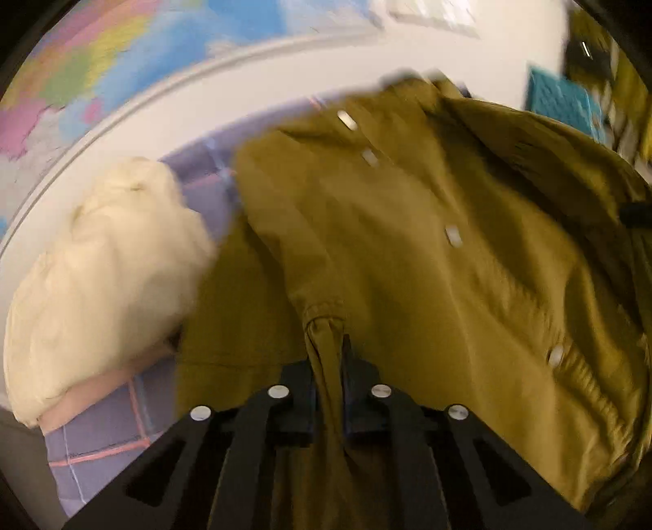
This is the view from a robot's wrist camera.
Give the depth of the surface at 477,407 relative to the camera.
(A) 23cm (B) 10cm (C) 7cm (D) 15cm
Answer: B
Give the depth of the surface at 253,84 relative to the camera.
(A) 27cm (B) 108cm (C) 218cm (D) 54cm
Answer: A
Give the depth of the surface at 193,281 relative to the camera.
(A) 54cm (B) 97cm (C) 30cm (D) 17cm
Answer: D
